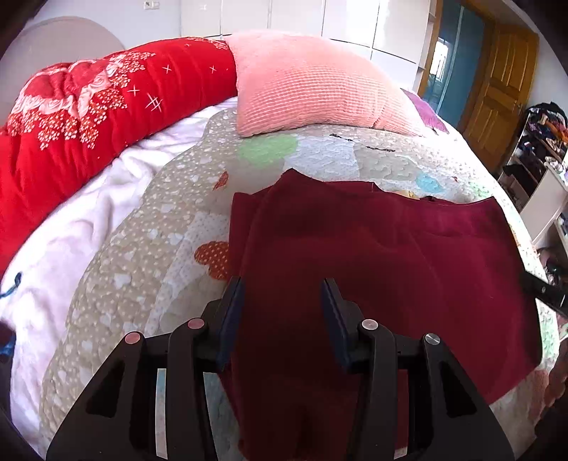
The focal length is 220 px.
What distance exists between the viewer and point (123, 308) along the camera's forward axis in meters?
0.14

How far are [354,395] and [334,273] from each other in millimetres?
85

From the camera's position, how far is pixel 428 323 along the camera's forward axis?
4.92 inches

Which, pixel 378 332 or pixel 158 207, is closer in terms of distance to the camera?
pixel 378 332

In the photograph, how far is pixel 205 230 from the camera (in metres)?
0.20

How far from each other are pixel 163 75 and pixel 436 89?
3046mm

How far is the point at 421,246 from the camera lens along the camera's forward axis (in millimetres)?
173

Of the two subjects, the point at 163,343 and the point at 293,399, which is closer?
the point at 163,343

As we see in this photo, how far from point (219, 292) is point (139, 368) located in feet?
0.36

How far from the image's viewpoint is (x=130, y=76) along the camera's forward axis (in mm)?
222

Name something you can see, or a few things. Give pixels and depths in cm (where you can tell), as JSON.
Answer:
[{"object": "red blanket", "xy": [89, 117]}, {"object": "pink pillow", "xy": [313, 88], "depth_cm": 28.7}]

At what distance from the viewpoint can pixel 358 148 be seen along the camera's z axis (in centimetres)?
30.8

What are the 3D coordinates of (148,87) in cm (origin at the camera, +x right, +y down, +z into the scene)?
(-21.6, -23.9, 25.1)

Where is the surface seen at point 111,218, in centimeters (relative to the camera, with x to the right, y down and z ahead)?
(-19.7, -1.7, 19.9)

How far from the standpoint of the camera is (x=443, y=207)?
20.6 centimetres

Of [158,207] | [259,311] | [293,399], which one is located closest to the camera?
[293,399]

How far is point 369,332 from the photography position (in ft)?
0.23

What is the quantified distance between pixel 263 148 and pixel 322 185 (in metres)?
0.13
